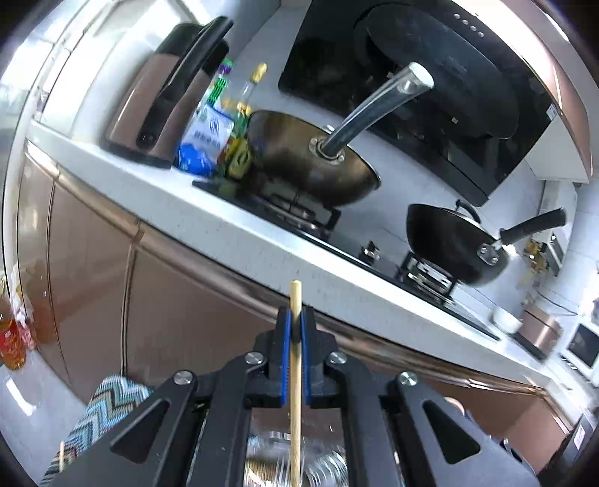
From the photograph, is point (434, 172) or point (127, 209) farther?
point (434, 172)

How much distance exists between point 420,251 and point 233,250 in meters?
0.47

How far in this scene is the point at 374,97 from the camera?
0.20 m

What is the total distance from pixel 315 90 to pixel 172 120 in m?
0.56

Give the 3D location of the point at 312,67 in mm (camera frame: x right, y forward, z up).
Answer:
(51, 567, 596)

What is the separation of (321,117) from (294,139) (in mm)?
458

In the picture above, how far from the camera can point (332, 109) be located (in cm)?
68.1

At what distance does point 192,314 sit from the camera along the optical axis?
0.821 ft

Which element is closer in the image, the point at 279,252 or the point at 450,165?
the point at 279,252

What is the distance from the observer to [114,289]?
0.25 metres

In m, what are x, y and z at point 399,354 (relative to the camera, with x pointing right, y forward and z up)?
(0.130, 0.250, -0.129)

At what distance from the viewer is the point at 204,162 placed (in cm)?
45.8

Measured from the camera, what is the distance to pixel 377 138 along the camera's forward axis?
72.0 centimetres

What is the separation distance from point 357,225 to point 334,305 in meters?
0.61

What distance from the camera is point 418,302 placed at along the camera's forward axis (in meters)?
0.29

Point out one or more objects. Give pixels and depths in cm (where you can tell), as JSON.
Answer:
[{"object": "clear glass holder", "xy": [285, 465]}, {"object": "wooden chopstick", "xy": [295, 393], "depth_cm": 11.0}]

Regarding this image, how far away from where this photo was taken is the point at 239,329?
0.25 metres

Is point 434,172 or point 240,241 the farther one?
point 434,172
